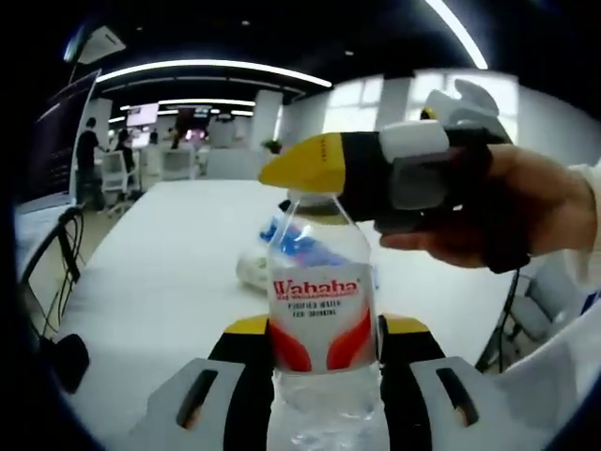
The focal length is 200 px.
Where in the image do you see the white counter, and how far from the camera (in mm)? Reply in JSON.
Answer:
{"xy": [169, 272], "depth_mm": 279}

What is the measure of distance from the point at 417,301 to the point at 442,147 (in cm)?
35.8

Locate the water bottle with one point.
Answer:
(322,310)

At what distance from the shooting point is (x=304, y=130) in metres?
4.843

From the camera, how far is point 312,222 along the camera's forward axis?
0.324 feet

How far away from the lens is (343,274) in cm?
8.5

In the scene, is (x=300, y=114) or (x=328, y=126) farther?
(x=300, y=114)

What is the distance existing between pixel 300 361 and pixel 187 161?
2515 mm

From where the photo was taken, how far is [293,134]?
206.42 inches

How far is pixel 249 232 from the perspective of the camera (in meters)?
0.487

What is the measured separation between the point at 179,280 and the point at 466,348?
0.511 meters

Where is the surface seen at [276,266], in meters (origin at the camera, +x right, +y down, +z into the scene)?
(-0.020, 0.016, 0.089)

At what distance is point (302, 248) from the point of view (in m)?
0.090

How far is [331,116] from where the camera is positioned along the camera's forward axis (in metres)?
4.026

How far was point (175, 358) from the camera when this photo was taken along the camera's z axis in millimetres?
152

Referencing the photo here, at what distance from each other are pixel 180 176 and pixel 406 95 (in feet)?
11.420

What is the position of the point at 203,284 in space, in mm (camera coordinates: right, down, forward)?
(-197, 88, 284)

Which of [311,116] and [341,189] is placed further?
[311,116]

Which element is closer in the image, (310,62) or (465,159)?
(465,159)
